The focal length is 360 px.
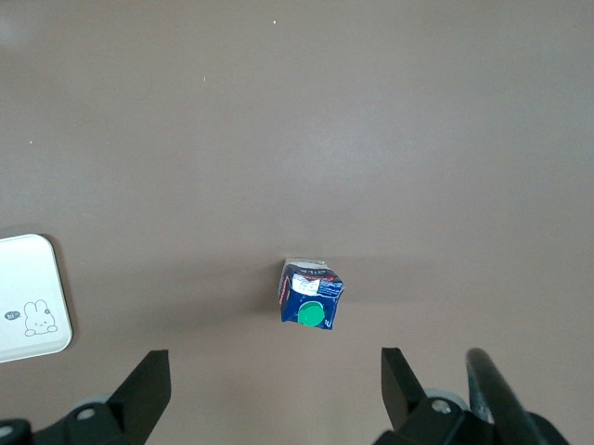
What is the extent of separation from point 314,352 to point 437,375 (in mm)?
239

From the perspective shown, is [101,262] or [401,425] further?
[101,262]

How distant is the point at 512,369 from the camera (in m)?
0.678

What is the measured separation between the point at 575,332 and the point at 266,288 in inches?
23.23

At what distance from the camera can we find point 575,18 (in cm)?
62.7

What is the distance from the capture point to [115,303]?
2.149ft

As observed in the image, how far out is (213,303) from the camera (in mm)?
658

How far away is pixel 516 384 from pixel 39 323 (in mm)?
899

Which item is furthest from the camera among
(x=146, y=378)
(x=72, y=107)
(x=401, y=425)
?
(x=72, y=107)

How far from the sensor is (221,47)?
24.49 inches

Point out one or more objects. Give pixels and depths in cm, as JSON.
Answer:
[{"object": "milk carton", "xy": [311, 298], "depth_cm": 45.2}]

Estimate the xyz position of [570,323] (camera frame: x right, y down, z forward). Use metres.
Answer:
(0.512, 0.188, 0.672)

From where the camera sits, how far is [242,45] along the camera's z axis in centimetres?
62.2

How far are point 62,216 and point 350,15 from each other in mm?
623

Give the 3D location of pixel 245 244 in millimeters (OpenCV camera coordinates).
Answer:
(-97, 37, 651)

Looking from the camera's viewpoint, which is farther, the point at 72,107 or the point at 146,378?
the point at 72,107

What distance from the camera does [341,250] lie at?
2.147 ft

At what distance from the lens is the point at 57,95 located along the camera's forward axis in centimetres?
62.4
